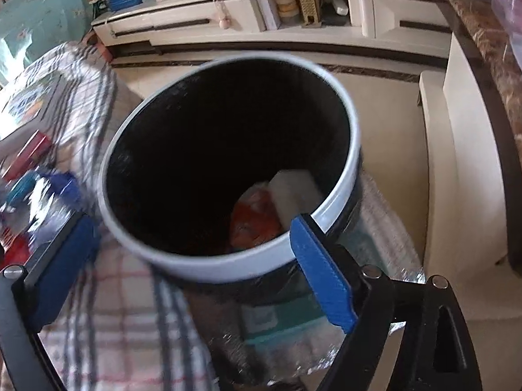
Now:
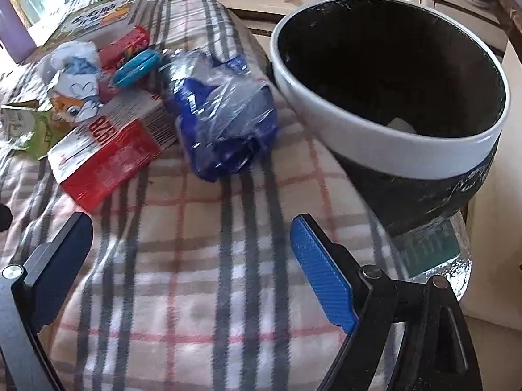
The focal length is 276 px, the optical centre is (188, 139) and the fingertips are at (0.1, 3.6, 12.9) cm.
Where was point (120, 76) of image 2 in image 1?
[9, 198]
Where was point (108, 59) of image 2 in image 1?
[20, 166]
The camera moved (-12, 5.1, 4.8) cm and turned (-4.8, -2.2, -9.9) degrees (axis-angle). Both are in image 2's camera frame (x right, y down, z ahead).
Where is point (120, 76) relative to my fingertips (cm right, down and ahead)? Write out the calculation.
Match in image 1: (9, 198)
Lens distortion: too large to triangulate
Depth by eye ≈ 18.4 cm
Right of the camera ≈ -4.7 cm
Down from the camera ≈ -4.4 cm
From the fingertips = (right, down, depth) − fingertips = (-4.7, -4.4, 18.4) − (0.1, 3.6, 12.9) = (-4.8, -8.0, 5.5) cm
Between the fingers? no
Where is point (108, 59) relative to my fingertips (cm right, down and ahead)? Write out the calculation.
Match in image 1: (20, 166)
Lens distortion: too large to triangulate
Depth by eye ≈ 26.5 cm
Right of the camera ≈ -8.2 cm
Down from the camera ≈ -8.1 cm
From the fingertips = (right, down, depth) − fingertips = (-8.2, -8.1, 26.5) − (0.1, 3.6, 12.9) = (-8.3, -11.7, 13.6) cm
Between the fingers? no
